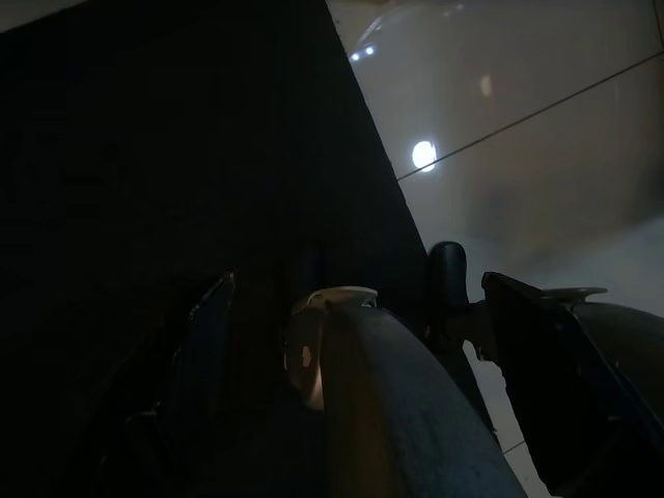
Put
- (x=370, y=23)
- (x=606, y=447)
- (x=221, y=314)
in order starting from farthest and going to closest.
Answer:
(x=370, y=23)
(x=221, y=314)
(x=606, y=447)

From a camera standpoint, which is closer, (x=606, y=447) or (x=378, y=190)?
(x=606, y=447)

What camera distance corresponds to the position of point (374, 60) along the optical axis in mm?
646

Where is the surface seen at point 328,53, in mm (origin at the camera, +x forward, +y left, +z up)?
(640, 6, 304)

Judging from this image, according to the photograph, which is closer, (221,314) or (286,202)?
(221,314)

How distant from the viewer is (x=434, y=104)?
66.8cm

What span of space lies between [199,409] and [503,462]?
146 mm

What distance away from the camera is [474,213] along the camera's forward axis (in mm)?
709

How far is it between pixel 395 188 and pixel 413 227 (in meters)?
0.072

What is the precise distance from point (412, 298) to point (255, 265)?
0.880 ft

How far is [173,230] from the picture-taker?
64.5 cm

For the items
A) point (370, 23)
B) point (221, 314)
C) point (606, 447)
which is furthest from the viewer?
point (370, 23)

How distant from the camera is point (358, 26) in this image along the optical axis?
634 millimetres

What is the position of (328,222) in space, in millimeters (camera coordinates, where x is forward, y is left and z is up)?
(669, 6, 43)

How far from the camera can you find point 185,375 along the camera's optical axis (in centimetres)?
7.5

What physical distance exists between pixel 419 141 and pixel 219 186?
0.328 meters

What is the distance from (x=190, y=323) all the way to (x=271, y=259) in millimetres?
590

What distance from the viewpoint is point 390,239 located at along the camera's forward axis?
2.255 feet

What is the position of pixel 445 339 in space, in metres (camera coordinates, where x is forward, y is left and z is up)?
(0.700, -0.191, -0.152)

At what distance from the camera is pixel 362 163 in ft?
2.190

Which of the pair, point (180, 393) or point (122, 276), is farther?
point (122, 276)

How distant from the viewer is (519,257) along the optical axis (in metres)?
0.736

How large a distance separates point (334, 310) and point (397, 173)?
0.403m
